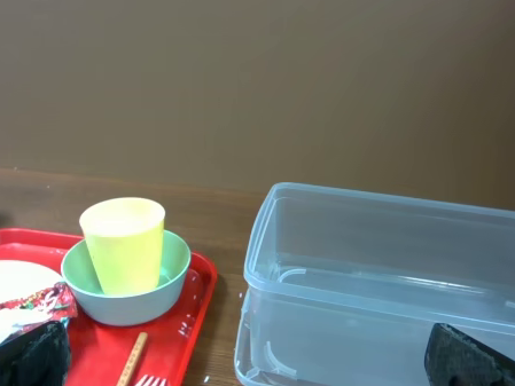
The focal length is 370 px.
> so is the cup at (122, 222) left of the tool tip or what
yep
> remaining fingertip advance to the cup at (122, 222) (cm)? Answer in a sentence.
The along-axis distance from the fingertips to the cup at (122, 222) works out to 22.9 cm.
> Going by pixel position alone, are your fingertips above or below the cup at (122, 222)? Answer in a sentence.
The fingertips appear below the cup at (122, 222) in the image.
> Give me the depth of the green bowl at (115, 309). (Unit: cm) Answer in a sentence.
The green bowl at (115, 309) appears at a camera distance of 31.7 cm.
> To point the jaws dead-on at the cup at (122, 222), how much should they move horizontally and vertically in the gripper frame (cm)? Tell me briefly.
Move 11.6 cm to the left and 8.5 cm down.
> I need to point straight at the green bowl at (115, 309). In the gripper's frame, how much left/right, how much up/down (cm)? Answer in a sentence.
It's 11.4 cm to the left and 14.3 cm down in the gripper's frame.
